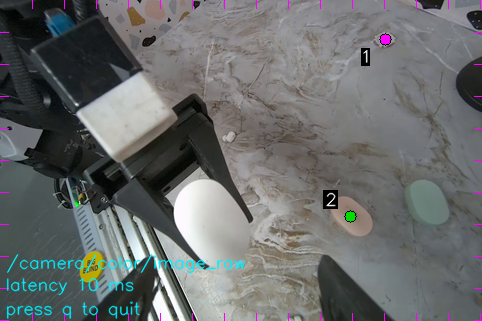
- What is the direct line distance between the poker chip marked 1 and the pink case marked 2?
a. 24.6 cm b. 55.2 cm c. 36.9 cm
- c
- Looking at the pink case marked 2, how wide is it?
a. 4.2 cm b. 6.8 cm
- a
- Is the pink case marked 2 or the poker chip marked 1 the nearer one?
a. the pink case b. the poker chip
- a
